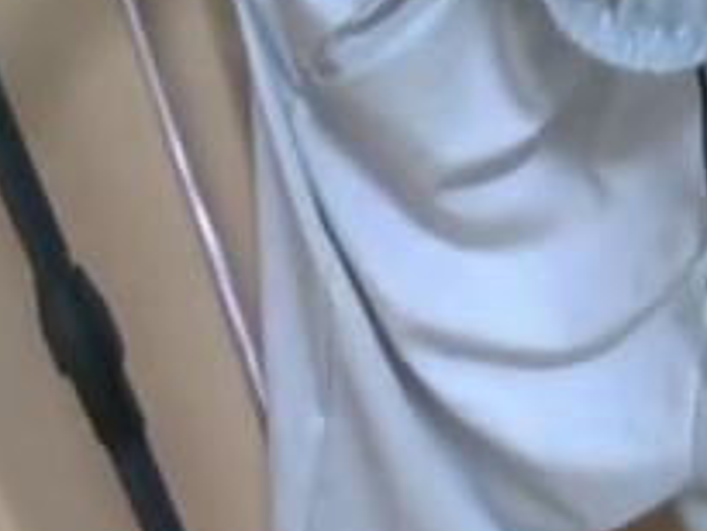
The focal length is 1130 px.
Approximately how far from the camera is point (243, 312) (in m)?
0.921

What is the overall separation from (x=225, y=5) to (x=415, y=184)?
23.0 centimetres

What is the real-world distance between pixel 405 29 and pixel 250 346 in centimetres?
39.3

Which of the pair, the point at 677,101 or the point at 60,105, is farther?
the point at 60,105

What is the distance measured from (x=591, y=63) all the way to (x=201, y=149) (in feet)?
1.068

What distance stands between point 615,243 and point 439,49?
17.6cm

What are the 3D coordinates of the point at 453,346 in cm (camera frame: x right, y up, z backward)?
(6.2, -5.2, -71.3)

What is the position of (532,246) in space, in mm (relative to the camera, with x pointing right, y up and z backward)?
(105, 10, -675)

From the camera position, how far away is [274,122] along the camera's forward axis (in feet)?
2.285

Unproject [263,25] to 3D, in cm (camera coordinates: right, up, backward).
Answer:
(-5.4, 13.9, -67.0)

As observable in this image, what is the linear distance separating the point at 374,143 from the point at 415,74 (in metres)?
0.061

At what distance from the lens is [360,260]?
722mm

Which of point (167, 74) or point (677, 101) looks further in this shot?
point (167, 74)

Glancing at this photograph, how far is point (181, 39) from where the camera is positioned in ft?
2.632

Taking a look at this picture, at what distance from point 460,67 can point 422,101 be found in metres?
0.029

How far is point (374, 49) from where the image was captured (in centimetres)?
62.0

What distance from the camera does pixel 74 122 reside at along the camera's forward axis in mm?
791

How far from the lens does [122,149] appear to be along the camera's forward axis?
2.684 feet

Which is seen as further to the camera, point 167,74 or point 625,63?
point 167,74

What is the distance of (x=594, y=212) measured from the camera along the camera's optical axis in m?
0.679

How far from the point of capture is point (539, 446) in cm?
72.2
